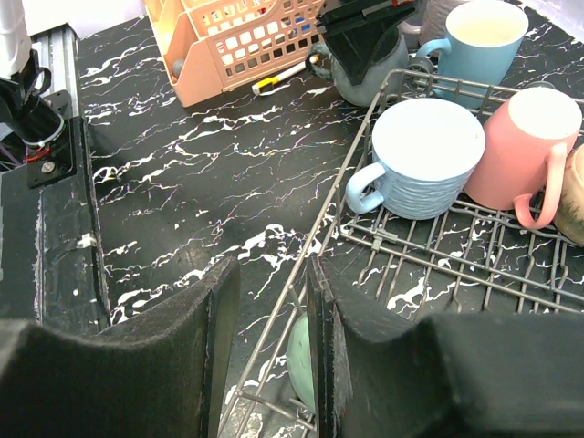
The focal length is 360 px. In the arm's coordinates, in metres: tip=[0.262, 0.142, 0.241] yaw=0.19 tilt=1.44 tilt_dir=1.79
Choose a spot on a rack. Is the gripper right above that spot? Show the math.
Rack: at (467, 260)
Going straight down, the gripper lands at: (307, 346)
Offset right in the image ≈ 0.160 m
Offset up in the image ≈ 0.091 m
Image right, in the arm's axes = (cos(yaw), sin(yaw)) = (cos(0.19), sin(0.19)) = (0.982, 0.189)
Image up, in the arm's axes = (-sin(yaw), cos(yaw)) = (-0.189, 0.982)
Move = offset right × image right + offset up × image up = 0.160 × (0.982, 0.189) + 0.091 × (-0.189, 0.982) = (0.140, 0.120) m
Target = tip + move = (0.262, 0.142) + (0.140, 0.120) = (0.402, 0.262) m
Distance to move = √(0.140² + 0.120²) = 0.184 m
Lined up (within 0.02 m)? 0.184 ≥ 0.02, so no
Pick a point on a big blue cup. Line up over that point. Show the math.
Big blue cup: at (485, 29)
Going straight down, the gripper lands at: (307, 346)
Offset right in the image ≈ 0.209 m
Offset up in the image ≈ 0.315 m
Image right, in the arm's axes = (cos(yaw), sin(yaw)) = (cos(0.19), sin(0.19)) = (0.982, 0.189)
Image up, in the arm's axes = (-sin(yaw), cos(yaw)) = (-0.189, 0.982)
Move = offset right × image right + offset up × image up = 0.209 × (0.982, 0.189) + 0.315 × (-0.189, 0.982) = (0.146, 0.349) m
Target = tip + move = (0.262, 0.142) + (0.146, 0.349) = (0.408, 0.491) m
Distance to move = √(0.146² + 0.349²) = 0.378 m
Lined up to begin with (within 0.02 m)? 0.378 ≥ 0.02, so no
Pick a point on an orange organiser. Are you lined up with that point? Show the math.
Orange organiser: at (232, 43)
Going straight down, the gripper lands at: (307, 346)
Offset right in the image ≈ -0.092 m
Offset up in the image ≈ 0.411 m
Image right, in the arm's axes = (cos(yaw), sin(yaw)) = (cos(0.19), sin(0.19)) = (0.982, 0.189)
Image up, in the arm's axes = (-sin(yaw), cos(yaw)) = (-0.189, 0.982)
Move = offset right × image right + offset up × image up = -0.092 × (0.982, 0.189) + 0.411 × (-0.189, 0.982) = (-0.168, 0.386) m
Target = tip + move = (0.262, 0.142) + (-0.168, 0.386) = (0.094, 0.528) m
Distance to move = √((-0.168)² + 0.386²) = 0.421 m
Lined up (within 0.02 m)? 0.421 ≥ 0.02, so no
